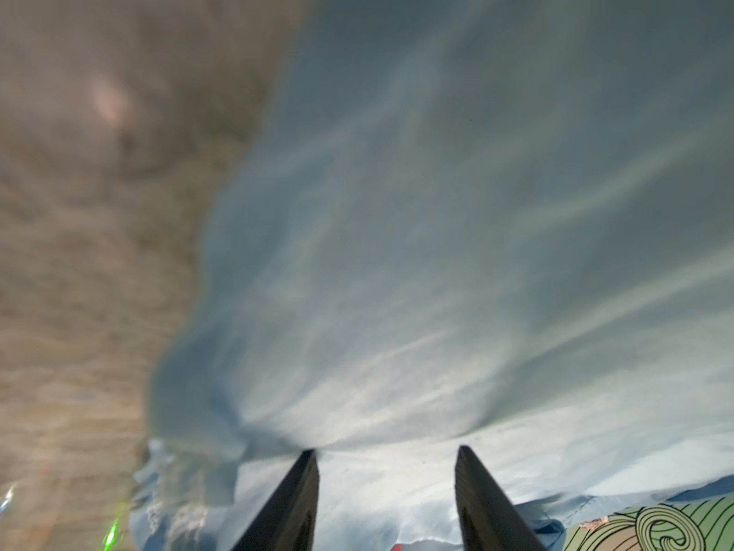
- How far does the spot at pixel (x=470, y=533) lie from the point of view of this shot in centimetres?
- around 7.7 cm
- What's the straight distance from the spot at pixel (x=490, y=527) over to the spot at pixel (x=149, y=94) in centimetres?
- around 8.4 cm
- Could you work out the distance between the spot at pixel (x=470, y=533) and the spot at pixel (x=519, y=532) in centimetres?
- around 2.3 cm
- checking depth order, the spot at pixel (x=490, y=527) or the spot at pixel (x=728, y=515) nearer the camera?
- the spot at pixel (x=490, y=527)
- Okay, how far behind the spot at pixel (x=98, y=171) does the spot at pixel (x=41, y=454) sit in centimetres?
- around 4.0 cm
